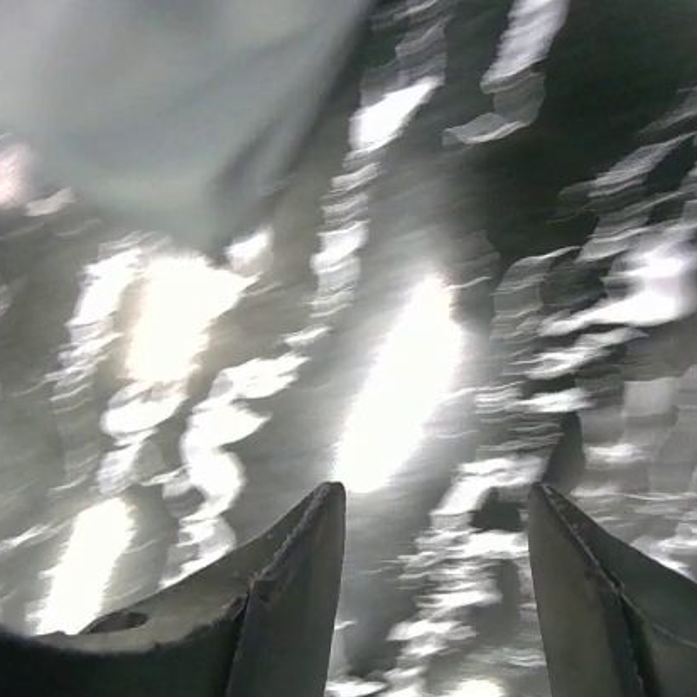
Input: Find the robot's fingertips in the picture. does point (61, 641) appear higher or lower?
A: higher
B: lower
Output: B
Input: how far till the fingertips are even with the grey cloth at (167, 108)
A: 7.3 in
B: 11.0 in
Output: A
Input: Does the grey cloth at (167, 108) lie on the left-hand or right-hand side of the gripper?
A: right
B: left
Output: B
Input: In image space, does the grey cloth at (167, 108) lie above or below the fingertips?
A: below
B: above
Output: B
